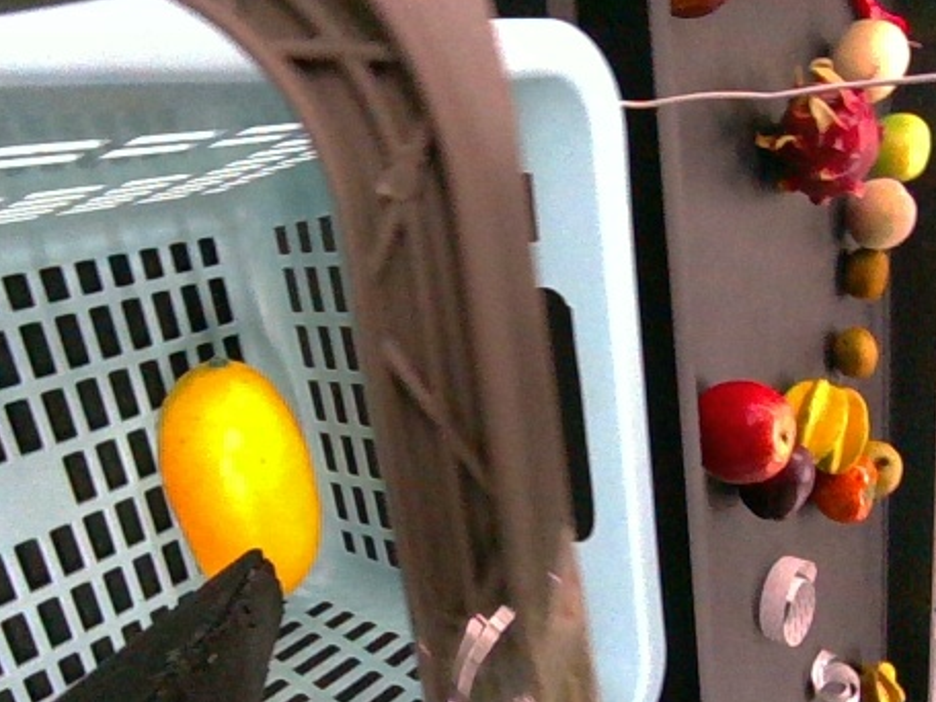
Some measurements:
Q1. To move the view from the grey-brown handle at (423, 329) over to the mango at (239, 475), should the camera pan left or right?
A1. Left.

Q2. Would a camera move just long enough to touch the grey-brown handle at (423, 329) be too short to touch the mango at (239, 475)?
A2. Yes.

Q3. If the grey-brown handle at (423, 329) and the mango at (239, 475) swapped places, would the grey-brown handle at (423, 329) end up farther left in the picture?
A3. Yes.

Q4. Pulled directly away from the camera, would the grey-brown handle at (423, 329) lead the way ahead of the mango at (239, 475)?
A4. No.

